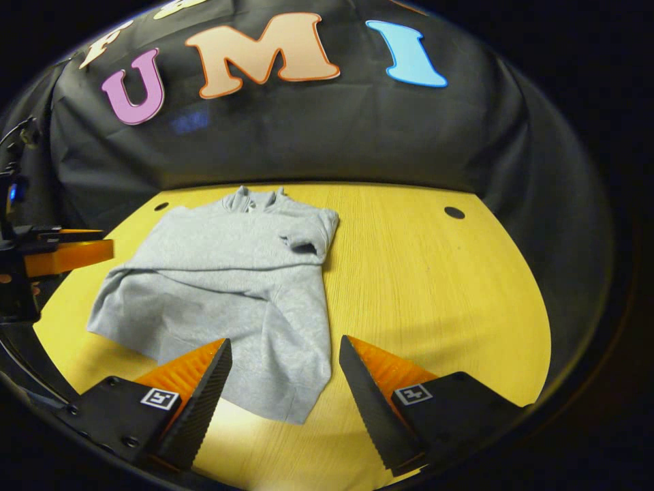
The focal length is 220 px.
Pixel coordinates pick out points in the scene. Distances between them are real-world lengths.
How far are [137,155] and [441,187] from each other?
3.229 feet

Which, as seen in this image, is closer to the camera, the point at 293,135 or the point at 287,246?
the point at 287,246

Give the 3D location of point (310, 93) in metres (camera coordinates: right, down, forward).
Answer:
(-0.015, -0.429, 0.422)

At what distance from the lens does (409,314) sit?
0.256m

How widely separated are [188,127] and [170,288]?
1.712 feet

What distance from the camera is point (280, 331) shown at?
0.756 feet

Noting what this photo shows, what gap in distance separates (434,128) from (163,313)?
2.424ft

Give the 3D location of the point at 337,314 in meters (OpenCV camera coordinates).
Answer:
(0.016, 0.096, 0.261)

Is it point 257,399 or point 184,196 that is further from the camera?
point 184,196

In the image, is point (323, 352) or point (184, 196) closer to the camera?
point (323, 352)

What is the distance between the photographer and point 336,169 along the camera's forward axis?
559mm

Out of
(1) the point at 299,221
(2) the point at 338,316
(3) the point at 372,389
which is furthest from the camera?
(1) the point at 299,221

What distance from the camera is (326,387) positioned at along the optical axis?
0.184m

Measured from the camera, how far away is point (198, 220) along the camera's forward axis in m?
0.389

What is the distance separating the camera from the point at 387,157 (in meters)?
0.527

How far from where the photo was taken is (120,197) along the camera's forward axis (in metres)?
0.524

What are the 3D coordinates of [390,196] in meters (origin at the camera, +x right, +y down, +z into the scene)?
(0.158, -0.132, 0.506)

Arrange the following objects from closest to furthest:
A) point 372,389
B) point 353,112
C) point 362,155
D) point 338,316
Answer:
point 372,389, point 338,316, point 353,112, point 362,155

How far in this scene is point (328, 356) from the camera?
0.206 metres

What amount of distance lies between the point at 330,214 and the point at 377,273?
15.7cm

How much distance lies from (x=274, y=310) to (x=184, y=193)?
589 mm

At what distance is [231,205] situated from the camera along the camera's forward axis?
1.497 feet

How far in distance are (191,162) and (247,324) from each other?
585mm
